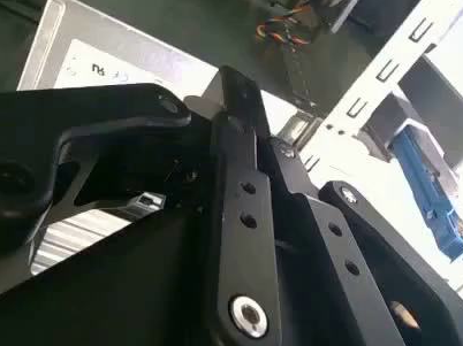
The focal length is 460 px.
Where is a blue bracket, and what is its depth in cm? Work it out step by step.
Position in the image: (438, 210)
Edge pixels: (416, 201), (442, 188)
Span in pixels = √((442 - 416)² + (201 - 188)²) = 29 px
Actual span ≈ 2.0 cm
Depth = focal length × actual span / span in pixels = 460 × 2.0 / 29 = 31.7 cm
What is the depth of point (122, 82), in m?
0.225
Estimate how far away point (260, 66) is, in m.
0.249
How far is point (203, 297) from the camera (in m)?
0.063
